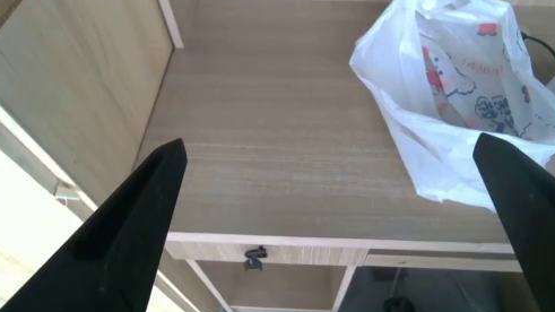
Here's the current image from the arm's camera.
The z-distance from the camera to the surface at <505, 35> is 20.8 inches.
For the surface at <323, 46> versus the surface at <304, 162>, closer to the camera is the surface at <304, 162>.
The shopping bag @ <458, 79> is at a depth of 22.6 inches.
